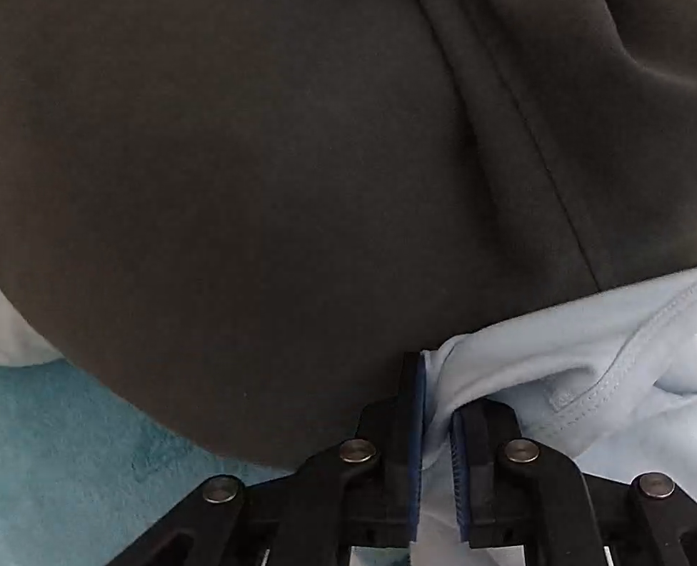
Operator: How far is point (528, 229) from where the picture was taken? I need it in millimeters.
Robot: 100
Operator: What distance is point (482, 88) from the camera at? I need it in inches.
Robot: 3.6
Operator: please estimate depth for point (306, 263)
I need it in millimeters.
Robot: 106
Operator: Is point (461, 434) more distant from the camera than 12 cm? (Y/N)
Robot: N
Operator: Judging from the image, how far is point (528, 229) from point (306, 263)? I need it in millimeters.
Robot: 55
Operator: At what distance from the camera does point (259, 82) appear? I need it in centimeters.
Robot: 9.0
